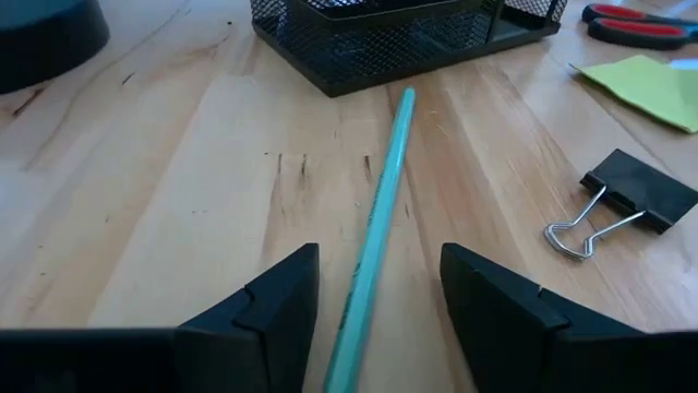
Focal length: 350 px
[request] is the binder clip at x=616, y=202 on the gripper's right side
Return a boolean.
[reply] true
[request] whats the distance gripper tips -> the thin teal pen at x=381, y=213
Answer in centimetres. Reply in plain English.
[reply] The thin teal pen at x=381, y=213 lies roughly 1.5 cm from the fingertips.
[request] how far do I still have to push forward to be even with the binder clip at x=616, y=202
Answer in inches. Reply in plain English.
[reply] The forward offset of the binder clip at x=616, y=202 from the gripper's fingertips along the approach axis is 0.4 in.
